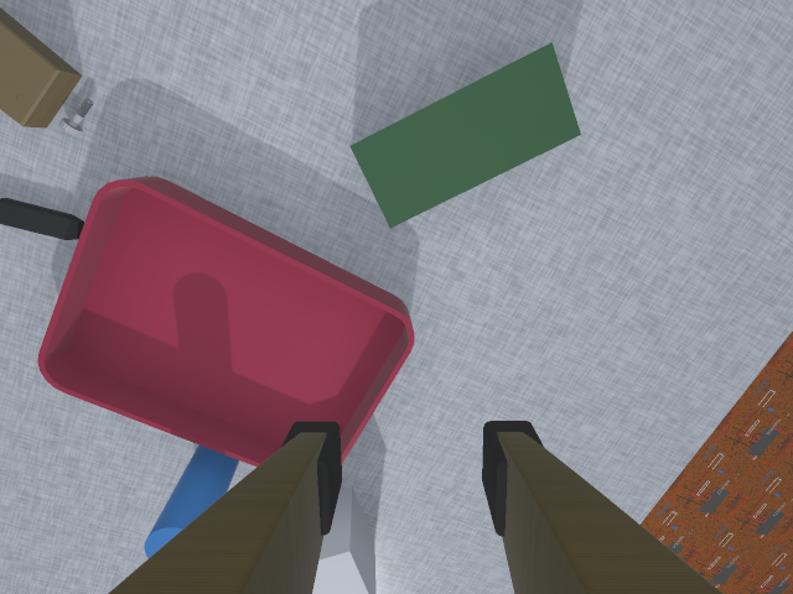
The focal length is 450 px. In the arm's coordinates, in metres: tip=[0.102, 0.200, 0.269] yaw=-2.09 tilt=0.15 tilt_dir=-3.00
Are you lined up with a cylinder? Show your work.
Cylinder: at (192, 495)
Where the gripper would land: (382, 259)
Error right in the image ≈ -0.112 m
Error up in the image ≈ -0.122 m
Image right, in the arm's axes = (cos(yaw), sin(yaw)) = (cos(-2.09), sin(-2.09)) = (-0.496, -0.868)
Image up, in the arm's axes = (-sin(yaw), cos(yaw)) = (0.868, -0.496)
Move = error right × image right + error up × image up = -0.112 × (-0.496, -0.868) + (-0.122) × (0.868, -0.496) = (-0.050, 0.158) m
Target = tip + move = (0.102, 0.200) + (-0.050, 0.158) = (0.052, 0.358) m
Distance to move = √((-0.050)² + 0.158²) = 0.166 m
Lined up (within 0.02 m)? 0.166 ≥ 0.02, so no
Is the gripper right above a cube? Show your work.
Cube: at (347, 551)
Where the gripper would land: (382, 259)
Error right in the image ≈ -0.027 m
Error up in the image ≈ -0.168 m
Image right, in the arm's axes = (cos(yaw), sin(yaw)) = (cos(-2.09), sin(-2.09)) = (-0.496, -0.868)
Image up, in the arm's axes = (-sin(yaw), cos(yaw)) = (0.868, -0.496)
Move = error right × image right + error up × image up = -0.027 × (-0.496, -0.868) + (-0.168) × (0.868, -0.496) = (-0.132, 0.107) m
Target = tip + move = (0.102, 0.200) + (-0.132, 0.107) = (-0.030, 0.307) m
Distance to move = √((-0.132)² + 0.107²) = 0.170 m
Lined up (within 0.02 m)? 0.170 ≥ 0.02, so no
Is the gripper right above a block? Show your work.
Block: at (468, 136)
Where the gripper would land: (382, 259)
Error right in the image ≈ 0.042 m
Error up in the image ≈ 0.068 m
Image right, in the arm's axes = (cos(yaw), sin(yaw)) = (cos(-2.09), sin(-2.09)) = (-0.496, -0.868)
Image up, in the arm's axes = (-sin(yaw), cos(yaw)) = (0.868, -0.496)
Move = error right × image right + error up × image up = 0.042 × (-0.496, -0.868) + 0.068 × (0.868, -0.496) = (0.038, -0.070) m
Target = tip + move = (0.102, 0.200) + (0.038, -0.070) = (0.140, 0.130) m
Distance to move = √(0.038² + (-0.070)²) = 0.080 m
Lined up (within 0.02 m)? 0.080 ≥ 0.02, so no
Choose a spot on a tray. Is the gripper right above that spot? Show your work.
Tray: at (217, 326)
Where the gripper would land: (382, 259)
Error right in the image ≈ -0.102 m
Error up in the image ≈ -0.037 m
Image right, in the arm's axes = (cos(yaw), sin(yaw)) = (cos(-2.09), sin(-2.09)) = (-0.496, -0.868)
Image up, in the arm's axes = (-sin(yaw), cos(yaw)) = (0.868, -0.496)
Move = error right × image right + error up × image up = -0.102 × (-0.496, -0.868) + (-0.037) × (0.868, -0.496) = (0.018, 0.107) m
Target = tip + move = (0.102, 0.200) + (0.018, 0.107) = (0.120, 0.307) m
Distance to move = √(0.018² + 0.107²) = 0.109 m
Lined up (within 0.02 m)? 0.109 ≥ 0.02, so no
